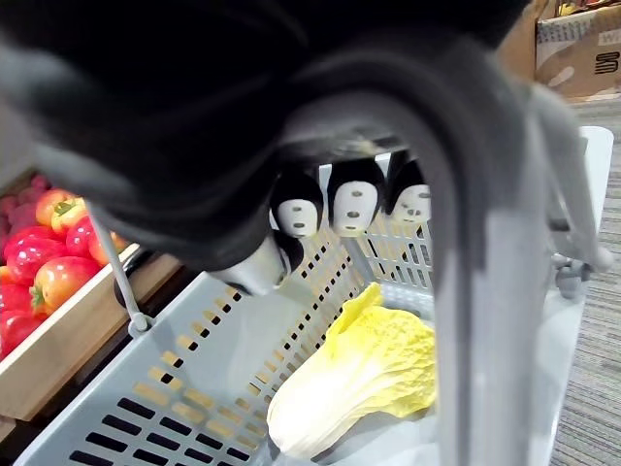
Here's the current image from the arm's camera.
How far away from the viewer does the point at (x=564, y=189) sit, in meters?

About 0.111 m.

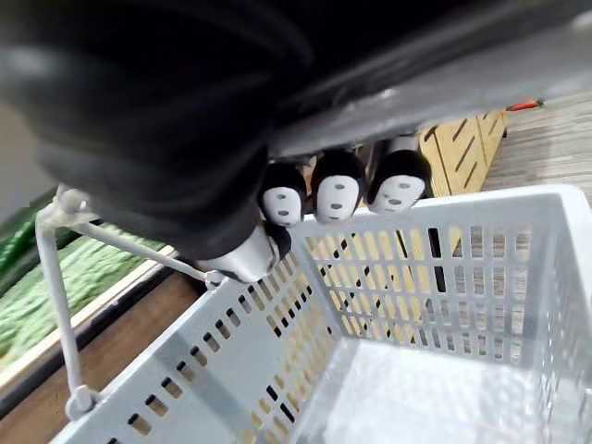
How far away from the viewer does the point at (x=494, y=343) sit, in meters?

About 0.255 m.

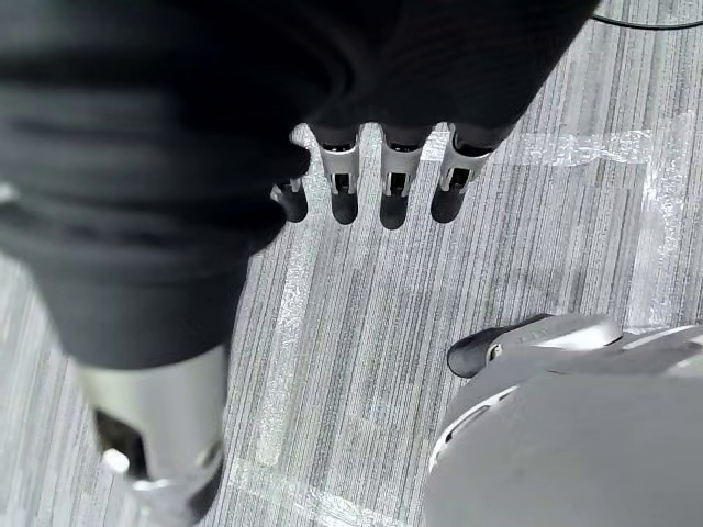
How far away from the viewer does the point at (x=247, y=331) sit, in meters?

About 0.646 m.

